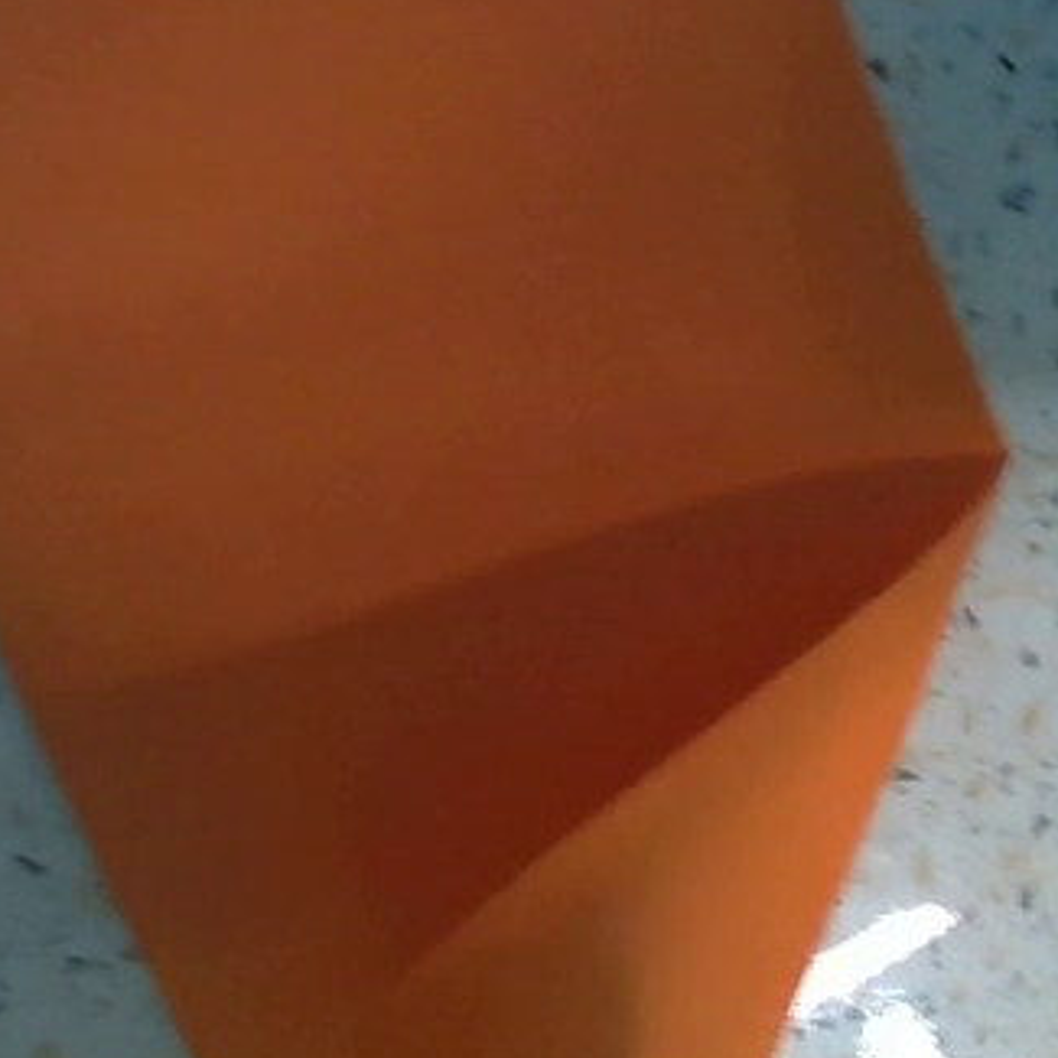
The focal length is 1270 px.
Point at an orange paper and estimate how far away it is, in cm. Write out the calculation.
Position in the image: (405, 323)
Edge pixels: (8, 658), (913, 226)
Apparent span = √((913 - 8)² + (658 - 226)²) = 1003 px
Actual span ≈ 9.7 cm
Distance = focal length · actual span / apparent span = 1270 · 9.7 / 1003 = 12.3 cm
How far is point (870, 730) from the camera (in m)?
0.135
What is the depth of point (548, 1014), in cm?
12.2
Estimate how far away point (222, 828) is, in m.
0.110
